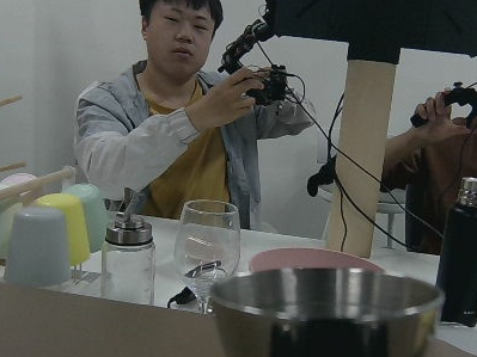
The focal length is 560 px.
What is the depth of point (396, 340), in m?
0.219
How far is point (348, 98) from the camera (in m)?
1.099
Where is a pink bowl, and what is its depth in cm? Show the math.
Position in the image: (273, 259)
Edge pixels: (250, 260), (365, 260)
Size in the image = 365 - 250 = 115 px
Actual size ≈ 17.3 cm
Distance from the camera = focal length * actual size / size in the image = 560 * 17.3 / 115 = 84.2 cm
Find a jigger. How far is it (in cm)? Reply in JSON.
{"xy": [338, 355], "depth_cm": 21.2}
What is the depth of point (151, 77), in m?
1.325
